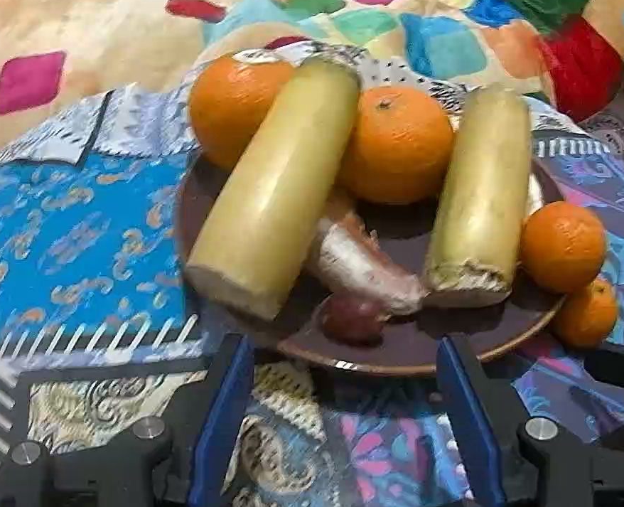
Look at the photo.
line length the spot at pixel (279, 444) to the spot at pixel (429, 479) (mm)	53
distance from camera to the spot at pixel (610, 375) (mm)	132
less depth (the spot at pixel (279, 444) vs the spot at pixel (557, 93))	spot at pixel (279, 444)
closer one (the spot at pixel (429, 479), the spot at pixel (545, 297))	spot at pixel (429, 479)
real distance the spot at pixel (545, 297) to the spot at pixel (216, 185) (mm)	161
